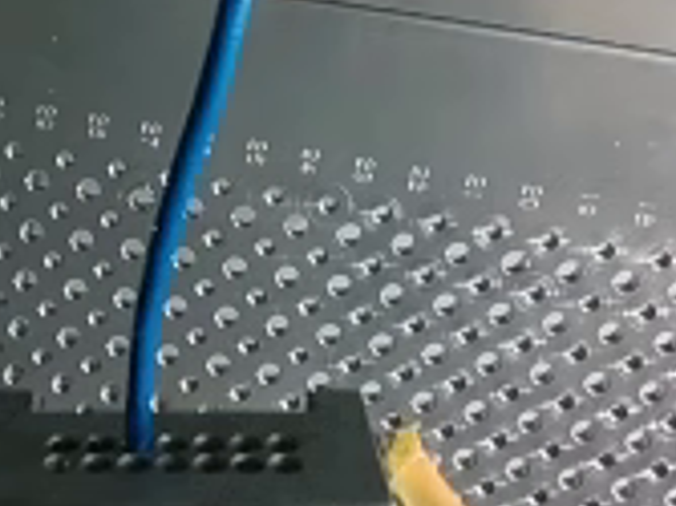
Using depth, how far is the spot at x=224, y=127 from the spot at x=556, y=50, in millimetres? Format: JSON Answer: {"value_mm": 118}
Calculate the distance from the spot at x=580, y=176 to the spot at x=297, y=18. Give it in millimetres. Format: JSON Answer: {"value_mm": 116}
Report the depth value at the spot at x=471, y=378. Give it in millimetres. Format: JSON Answer: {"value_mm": 474}
So how far away from us is the spot at x=224, y=127 in this picture, in millimetres? Format: JSON Answer: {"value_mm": 448}
Is the spot at x=580, y=176 at less than 200mm from the camera? Format: JSON Answer: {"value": false}
Say the depth of the spot at x=115, y=200. Give it in millimetres. Format: JSON Answer: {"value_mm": 454}
Depth of the spot at x=556, y=50 from the viewer, in millimetres? Format: JSON Answer: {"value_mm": 444}
For this image, is the spot at x=657, y=18 less than 700mm away from the camera? Format: JSON Answer: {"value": true}
